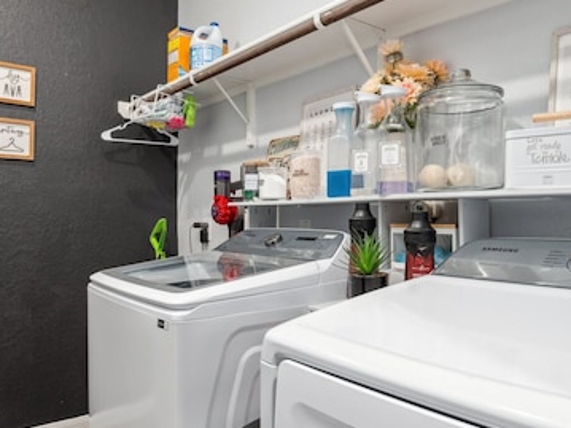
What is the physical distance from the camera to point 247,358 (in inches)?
46.3

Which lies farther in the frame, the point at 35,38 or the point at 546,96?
the point at 35,38

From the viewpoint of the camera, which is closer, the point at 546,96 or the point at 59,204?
the point at 546,96

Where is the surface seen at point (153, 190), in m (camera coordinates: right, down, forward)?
(-0.83, -0.15, 2.80)

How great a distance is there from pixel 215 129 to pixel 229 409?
178 cm

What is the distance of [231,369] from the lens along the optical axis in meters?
1.14

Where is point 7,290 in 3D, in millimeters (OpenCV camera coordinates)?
(-1451, 399, 2321)

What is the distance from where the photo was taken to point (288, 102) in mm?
2094

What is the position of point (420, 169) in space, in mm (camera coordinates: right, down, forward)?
(395, -130, 1311)

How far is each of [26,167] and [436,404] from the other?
2.48m

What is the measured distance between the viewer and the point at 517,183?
3.32 feet

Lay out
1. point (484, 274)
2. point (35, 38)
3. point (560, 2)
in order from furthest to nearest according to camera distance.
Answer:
point (35, 38) → point (560, 2) → point (484, 274)

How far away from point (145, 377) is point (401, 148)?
3.15 feet

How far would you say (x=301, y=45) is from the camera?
1.76 metres

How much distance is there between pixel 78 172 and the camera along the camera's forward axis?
2548 mm

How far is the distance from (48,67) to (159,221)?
1.04m

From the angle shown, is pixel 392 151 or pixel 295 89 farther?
pixel 295 89

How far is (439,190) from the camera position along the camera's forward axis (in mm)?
1205

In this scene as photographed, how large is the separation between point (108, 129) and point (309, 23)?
5.27ft

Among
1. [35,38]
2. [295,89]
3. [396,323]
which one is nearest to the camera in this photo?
[396,323]

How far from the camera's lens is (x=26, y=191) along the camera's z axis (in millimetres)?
2394

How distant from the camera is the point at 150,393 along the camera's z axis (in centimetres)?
113

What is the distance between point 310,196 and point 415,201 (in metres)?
0.41
